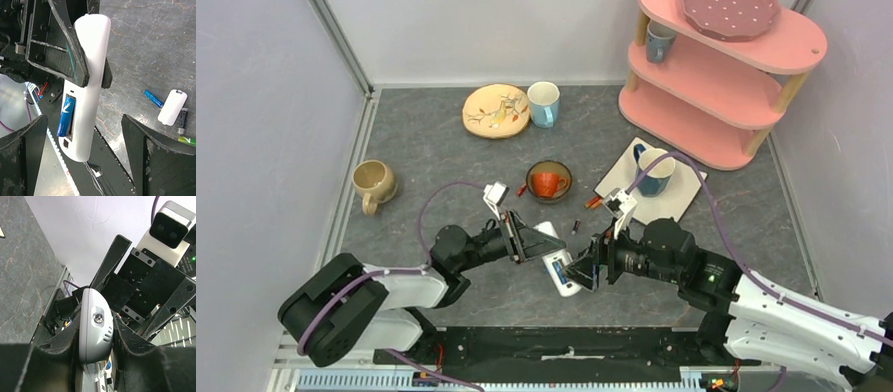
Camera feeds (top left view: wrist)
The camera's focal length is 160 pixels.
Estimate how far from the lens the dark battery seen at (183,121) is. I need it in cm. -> Close to 26.4 centimeters.
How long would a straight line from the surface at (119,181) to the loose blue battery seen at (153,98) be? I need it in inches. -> The distance is about 6.6 inches.
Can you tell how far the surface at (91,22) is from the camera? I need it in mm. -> 131 millimeters, roughly.
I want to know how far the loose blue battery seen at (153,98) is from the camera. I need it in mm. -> It's about 297 millimeters away.
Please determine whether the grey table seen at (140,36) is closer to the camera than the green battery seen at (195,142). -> no
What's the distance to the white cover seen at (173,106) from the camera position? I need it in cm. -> Somewhere near 28.0 centimeters.
